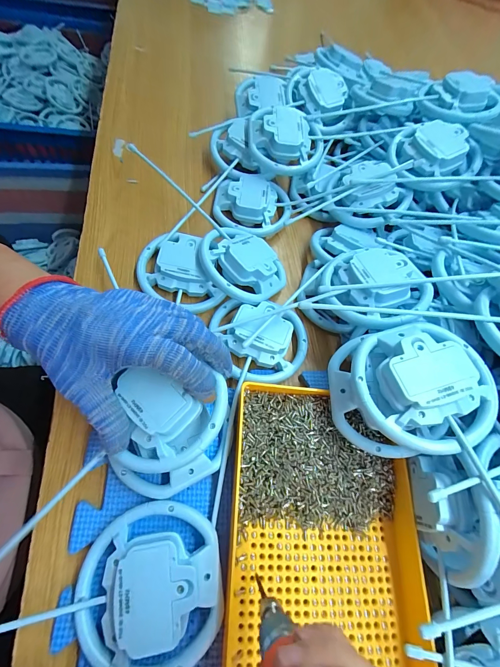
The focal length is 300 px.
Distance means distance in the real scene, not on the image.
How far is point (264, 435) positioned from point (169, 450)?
3.12 inches

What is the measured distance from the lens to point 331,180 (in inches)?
16.11

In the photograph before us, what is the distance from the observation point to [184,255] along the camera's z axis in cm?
32.6

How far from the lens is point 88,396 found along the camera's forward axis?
8.23 inches

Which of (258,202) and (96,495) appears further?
(258,202)

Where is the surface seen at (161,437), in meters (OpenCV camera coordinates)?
(-0.064, 0.076, 0.221)

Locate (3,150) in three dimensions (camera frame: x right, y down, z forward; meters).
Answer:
(-0.752, -0.557, 0.922)

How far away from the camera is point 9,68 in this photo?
38.60 inches

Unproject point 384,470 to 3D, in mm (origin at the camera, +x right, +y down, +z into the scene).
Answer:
(118, 119, 264)

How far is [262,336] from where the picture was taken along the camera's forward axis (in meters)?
0.30

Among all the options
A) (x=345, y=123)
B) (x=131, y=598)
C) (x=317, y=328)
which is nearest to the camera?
(x=131, y=598)

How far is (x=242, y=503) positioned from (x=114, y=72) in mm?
593

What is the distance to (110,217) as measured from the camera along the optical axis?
0.37 m

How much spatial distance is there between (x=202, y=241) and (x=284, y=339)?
0.458 feet

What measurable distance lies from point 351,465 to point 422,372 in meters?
0.10

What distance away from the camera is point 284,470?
24.6cm

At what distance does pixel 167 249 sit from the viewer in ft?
1.08

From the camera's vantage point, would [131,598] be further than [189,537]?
No

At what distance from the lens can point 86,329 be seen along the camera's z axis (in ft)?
0.67

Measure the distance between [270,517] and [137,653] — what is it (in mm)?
117

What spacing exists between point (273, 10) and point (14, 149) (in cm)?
82.2

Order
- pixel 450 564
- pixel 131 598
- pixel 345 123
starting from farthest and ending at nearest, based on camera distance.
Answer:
pixel 345 123
pixel 450 564
pixel 131 598
